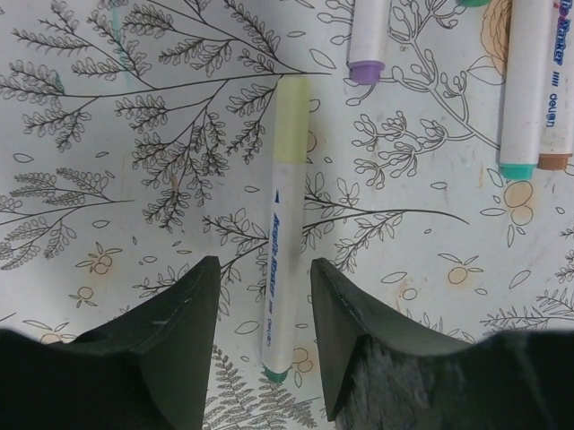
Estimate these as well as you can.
Input: length the yellow-capped pen located at (279, 225) please
No need to be exact.
Output: About 126mm, I think.
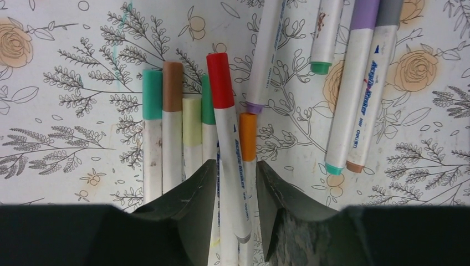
Input: length the red cap located at (220, 80) please
No need to be exact.
Output: About 30mm, I think.
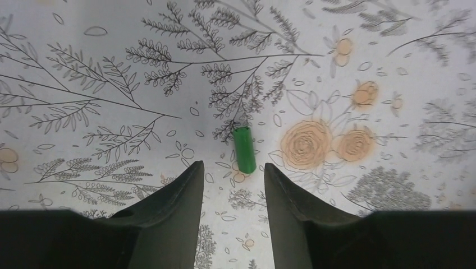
Input: length the green pen cap located at (244, 149) please
No need to be exact.
Output: About 33mm, I think.
